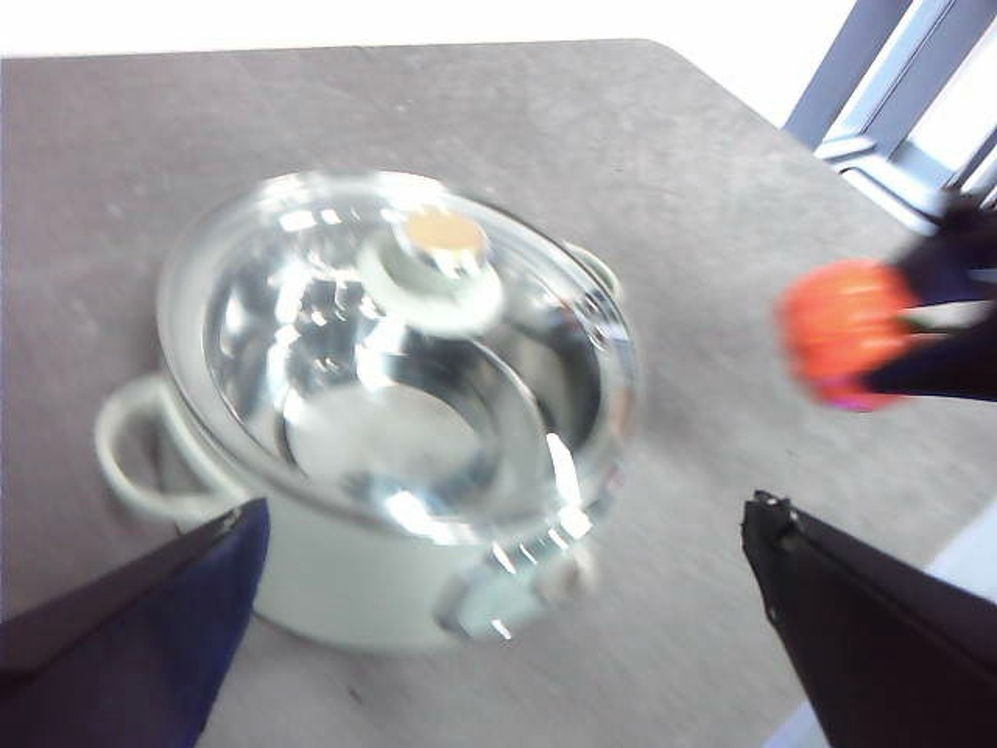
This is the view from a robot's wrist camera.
(1) the lid at (407, 359) broader than 20 inches
Yes or no?
Solution: No
(2) Report the depth value at the lid at (407, 359). Use inches. Round it. Don't use digits.
Solution: Nineteen inches
